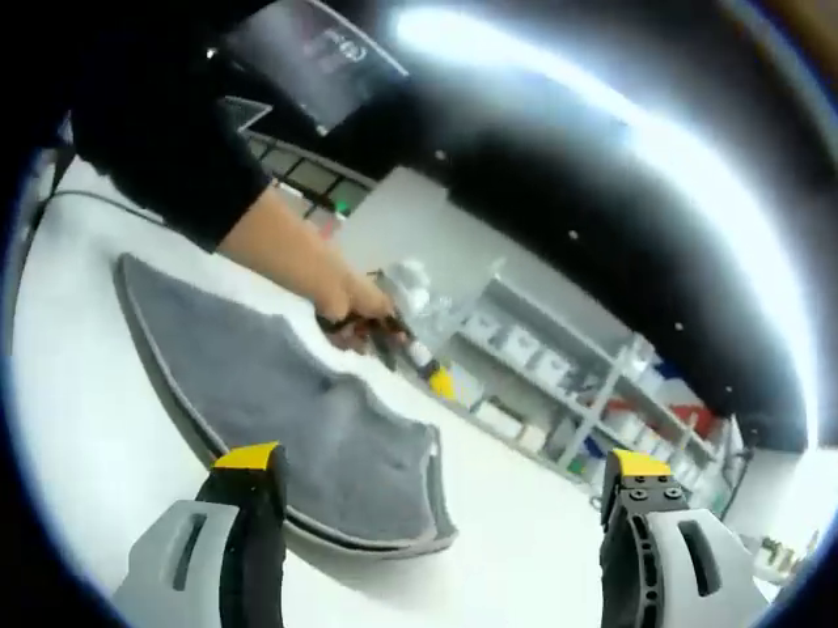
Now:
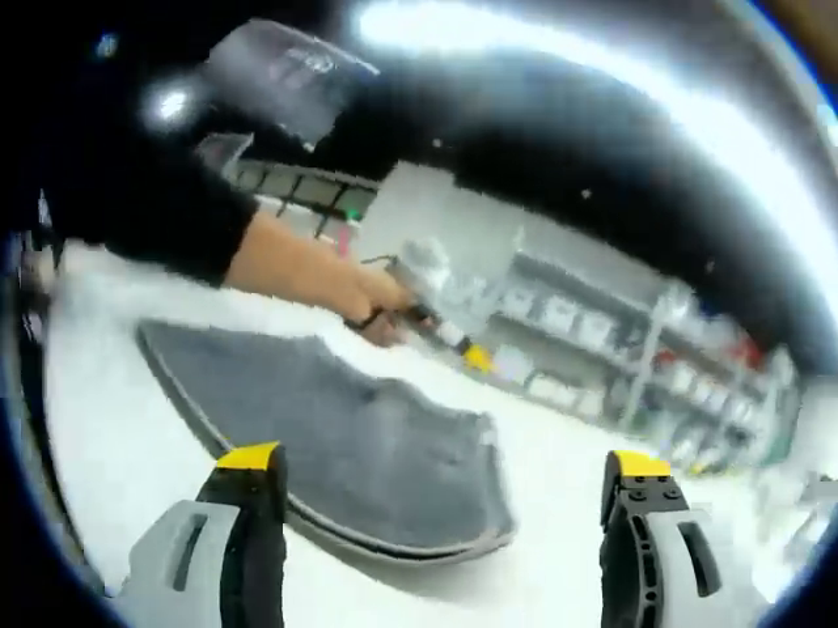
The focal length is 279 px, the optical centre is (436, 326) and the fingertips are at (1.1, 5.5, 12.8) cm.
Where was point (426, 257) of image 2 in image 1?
[410, 277]
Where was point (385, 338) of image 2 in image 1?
[355, 342]
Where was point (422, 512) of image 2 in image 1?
[364, 505]
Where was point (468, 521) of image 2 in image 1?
[407, 521]
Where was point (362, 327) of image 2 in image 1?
[335, 327]
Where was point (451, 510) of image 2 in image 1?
[391, 508]
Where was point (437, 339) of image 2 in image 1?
[406, 356]
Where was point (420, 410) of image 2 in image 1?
[373, 411]
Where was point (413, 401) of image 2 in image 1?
[366, 399]
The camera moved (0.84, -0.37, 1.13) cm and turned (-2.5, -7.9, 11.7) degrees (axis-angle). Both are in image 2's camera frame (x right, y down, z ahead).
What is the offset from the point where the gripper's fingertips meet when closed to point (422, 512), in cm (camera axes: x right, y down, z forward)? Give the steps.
Same point in image 1: (364, 505)
Lens distortion: too large to triangulate
Depth by eye ≈ 16.1 cm
Right of the camera ≈ -1.0 cm
Down from the camera ≈ 12.9 cm
From the fingertips = (right, down, depth) − fingertips = (-1.0, 12.9, 16.1) − (1.1, 5.5, 12.8) = (-2.1, 7.4, 3.3) cm
Between the fingers? no
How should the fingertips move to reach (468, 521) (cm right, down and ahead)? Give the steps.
Same point in image 1: (407, 521)
Lens distortion: large, but it mostly cancels out here
Without the rotation = (407, 521) rotated by (2.5, 7.9, -11.7) degrees = (484, 502)
Parallax in y = 502 − 521 = -19 px
Pixels from centre = 502 − 326 = 176 px
Depth = (focal length × move down − pixels from centre × move ahead) ÷ parallax = (279 × (-0.37) − 176 × 1.13) ÷ (-19) = (-103.23 − 198.88) ÷ (-19) = -302.11 ÷ (-19) = 15.9 cm
Right of the camera ≈ 2.2 cm
Down from the camera ≈ 13.7 cm
From the fingertips = (right, down, depth) − fingertips = (2.2, 13.7, 15.9) − (1.1, 5.5, 12.8) = (1.1, 8.2, 3.1) cm
Between the fingers? no
